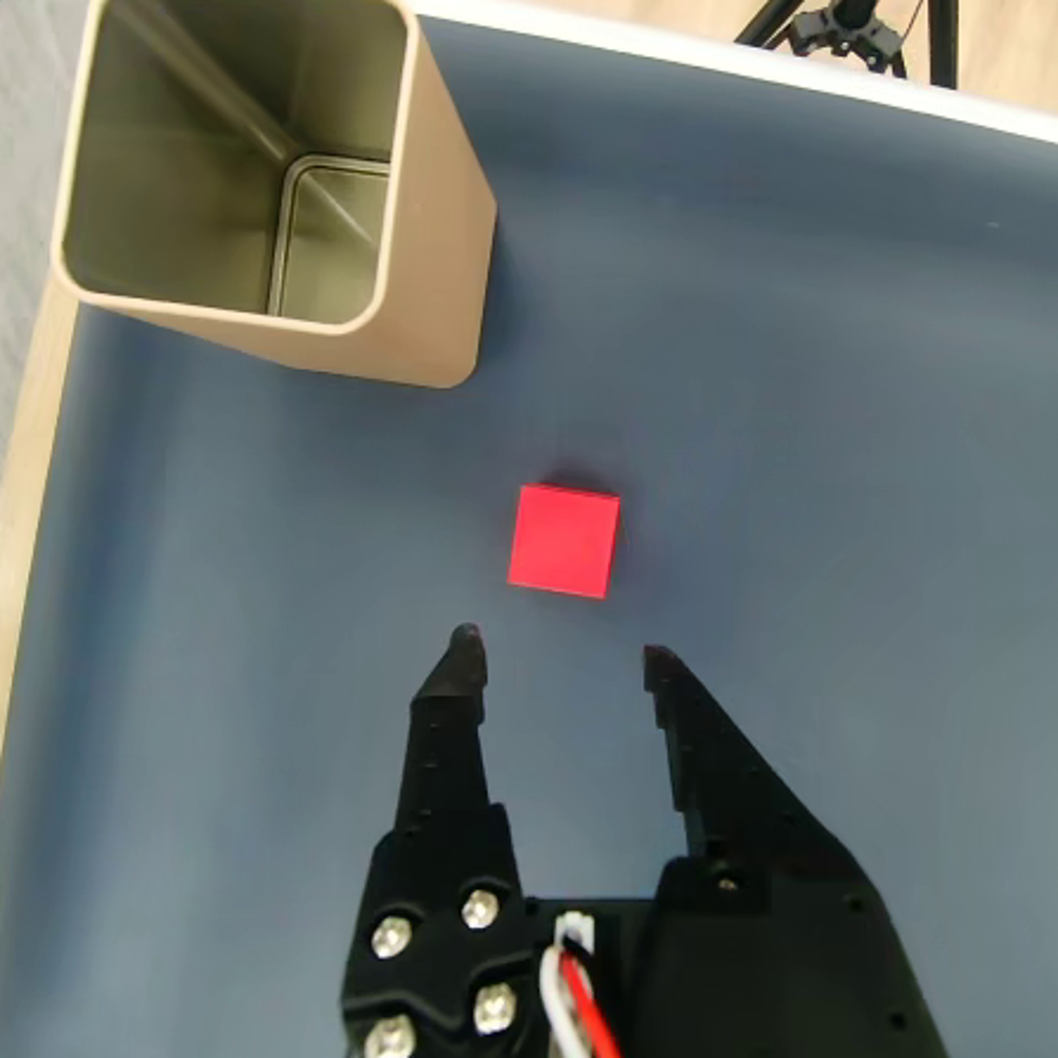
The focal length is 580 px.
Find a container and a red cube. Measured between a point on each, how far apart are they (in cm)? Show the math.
Container: pixel (275, 197), depth ≈ 18.5 cm
Red cube: pixel (585, 517), depth ≈ 16.9 cm
Gap across the image ≈ 14.2 cm
Depth gap = 18.5 - 16.9 = 1.6 cm
Distance = √(gap across the image² + depth gap²) = √(14.2² + 1.6²) = 14.3 cm
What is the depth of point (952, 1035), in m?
0.213
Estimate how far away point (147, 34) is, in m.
0.129
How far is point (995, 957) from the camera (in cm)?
21.1
